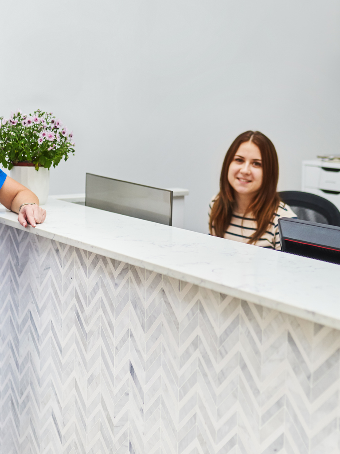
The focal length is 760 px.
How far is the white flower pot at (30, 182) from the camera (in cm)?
234.0
